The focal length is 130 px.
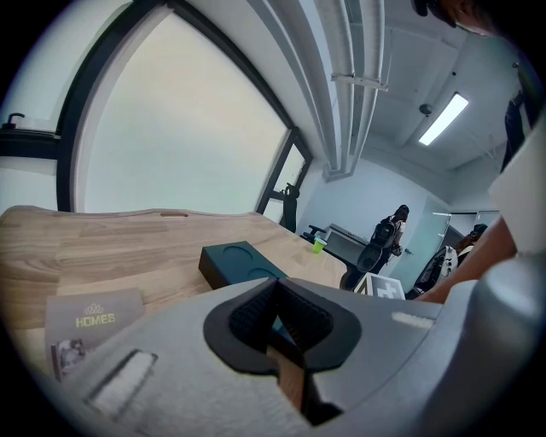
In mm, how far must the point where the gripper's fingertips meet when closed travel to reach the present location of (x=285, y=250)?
533

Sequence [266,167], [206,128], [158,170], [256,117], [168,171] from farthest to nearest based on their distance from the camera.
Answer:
[266,167]
[256,117]
[206,128]
[168,171]
[158,170]

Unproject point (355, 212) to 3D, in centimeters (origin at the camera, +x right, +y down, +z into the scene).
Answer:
(191.0, -9.1, 275.5)

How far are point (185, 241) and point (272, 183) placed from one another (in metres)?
1.362

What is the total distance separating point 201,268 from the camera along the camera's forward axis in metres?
0.285

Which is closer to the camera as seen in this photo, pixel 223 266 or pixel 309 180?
pixel 223 266

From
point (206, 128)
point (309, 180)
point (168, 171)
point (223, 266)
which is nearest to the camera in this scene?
point (223, 266)

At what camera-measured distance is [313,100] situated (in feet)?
3.212

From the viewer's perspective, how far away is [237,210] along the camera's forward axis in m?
1.392

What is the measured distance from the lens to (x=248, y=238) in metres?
0.580

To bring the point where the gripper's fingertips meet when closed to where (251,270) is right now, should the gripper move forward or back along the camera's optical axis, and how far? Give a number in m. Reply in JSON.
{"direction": "forward", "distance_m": 0.176}

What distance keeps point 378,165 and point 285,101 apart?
2.853 m

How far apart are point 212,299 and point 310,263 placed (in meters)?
0.610

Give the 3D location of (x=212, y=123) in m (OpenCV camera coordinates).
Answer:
(-0.429, -0.637, 0.720)

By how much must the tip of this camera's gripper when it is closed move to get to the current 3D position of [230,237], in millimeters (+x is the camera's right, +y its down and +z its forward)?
(-191, 38, 407)

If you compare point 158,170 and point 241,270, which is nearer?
point 241,270

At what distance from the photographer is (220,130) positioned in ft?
2.621

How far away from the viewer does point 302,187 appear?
2372mm

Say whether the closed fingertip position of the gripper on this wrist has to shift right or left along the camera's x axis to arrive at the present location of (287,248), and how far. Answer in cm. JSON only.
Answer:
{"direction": "right", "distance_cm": 5.7}

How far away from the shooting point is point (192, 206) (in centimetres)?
90.9

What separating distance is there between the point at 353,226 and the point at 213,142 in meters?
3.130

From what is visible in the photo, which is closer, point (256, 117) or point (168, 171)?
point (168, 171)

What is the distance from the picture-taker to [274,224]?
987 mm

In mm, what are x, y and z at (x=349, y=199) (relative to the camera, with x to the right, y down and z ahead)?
(1786, -398, 2811)

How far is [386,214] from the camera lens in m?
2.441

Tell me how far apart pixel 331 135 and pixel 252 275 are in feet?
6.748

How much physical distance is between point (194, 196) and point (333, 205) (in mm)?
2913
